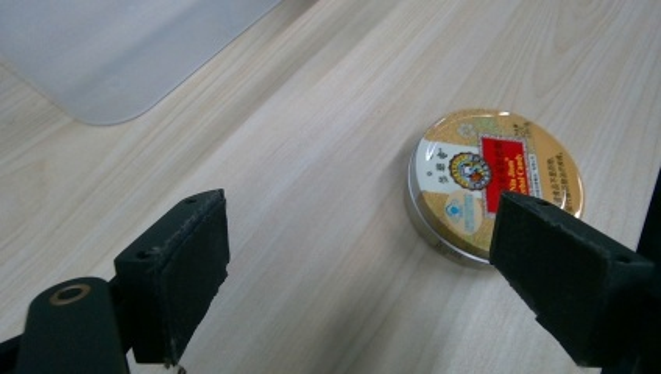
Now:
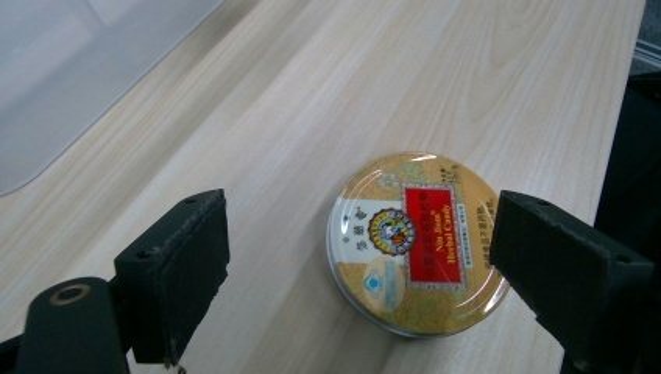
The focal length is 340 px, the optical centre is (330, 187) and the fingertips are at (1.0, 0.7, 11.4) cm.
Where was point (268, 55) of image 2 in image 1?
[349, 26]
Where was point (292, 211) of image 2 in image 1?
[370, 156]
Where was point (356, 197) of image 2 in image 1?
[437, 140]
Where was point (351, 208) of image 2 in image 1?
[433, 148]
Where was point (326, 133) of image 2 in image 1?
[401, 95]
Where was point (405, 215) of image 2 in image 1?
[482, 159]
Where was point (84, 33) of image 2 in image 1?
out of view
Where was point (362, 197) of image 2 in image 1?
[443, 140]
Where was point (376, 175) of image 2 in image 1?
[455, 124]
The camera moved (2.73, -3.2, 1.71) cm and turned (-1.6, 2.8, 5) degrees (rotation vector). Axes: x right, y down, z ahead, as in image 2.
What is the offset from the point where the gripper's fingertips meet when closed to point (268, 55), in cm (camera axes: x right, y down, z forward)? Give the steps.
In image 1: (349, 26)
Lens distortion: small
Without the rotation = (349, 26) rotated by (1.6, -2.8, -5) degrees = (318, 14)
Parallax in x = 318 − 268 = 50 px
Pixels from centre = 318 − 330 = -12 px
Depth = (focal length × move right − pixels from centre × move ahead) / parallax = (340 × 2.73 − (-12) × 1.71) / 50 = (928.2 − (-20.52)) / 50 = 948.72 / 50 = 19.0 cm
Right of the camera = (x − centre x) × depth / focal length = (268 − 330) × 19.0 / 340 = -3.5 cm
Down from the camera = (y − centre y) × depth / focal length = (55 − 187) × 19.0 / 340 = -7.4 cm
From the fingertips = (right, down, depth) − fingertips = (-3.5, -7.4, 19.0) − (1.0, 0.7, 11.4) = (-4.5, -8.1, 7.6) cm
Would the fingertips close on that exact spot? no
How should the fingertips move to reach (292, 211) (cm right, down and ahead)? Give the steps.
In image 1: (370, 156)
Lens distortion: small
Without the rotation = (370, 156) rotated by (1.6, -2.8, -5) degrees = (350, 144)
Parallax in y = 144 − 211 = -67 px
Pixels from centre = 144 − 187 = -43 px
Depth = (focal length × move down − pixels from centre × move ahead) / parallax = (340 × (-3.2) − (-43) × 1.71) / (-67) = (-1088 − (-73.53)) / (-67) = -1014.47 / (-67) = 15.1 cm
Right of the camera = (x − centre x) × depth / focal length = (292 − 330) × 15.1 / 340 = -1.7 cm
Down from the camera = (y − centre y) × depth / focal length = (211 − 187) × 15.1 / 340 = 1.1 cm
From the fingertips = (right, down, depth) − fingertips = (-1.7, 1.1, 15.1) − (1.0, 0.7, 11.4) = (-2.7, 0.4, 3.7) cm
Would the fingertips close on that exact spot? no
